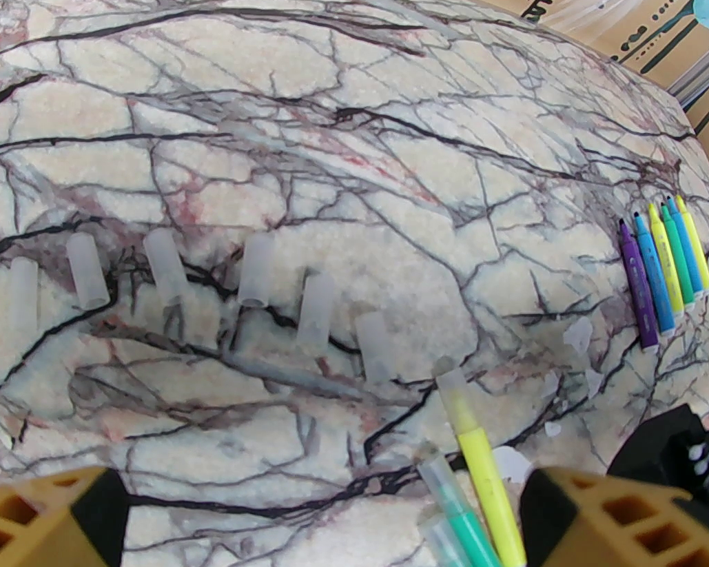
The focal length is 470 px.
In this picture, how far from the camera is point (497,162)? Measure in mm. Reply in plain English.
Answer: Depth: 329 millimeters.
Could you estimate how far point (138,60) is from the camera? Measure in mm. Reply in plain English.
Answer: I'd estimate 253 millimeters.
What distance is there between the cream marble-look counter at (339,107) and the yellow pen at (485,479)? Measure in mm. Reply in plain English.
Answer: approx 248 millimeters
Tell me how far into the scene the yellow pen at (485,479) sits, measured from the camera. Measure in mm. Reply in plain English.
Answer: The depth is 226 millimeters.
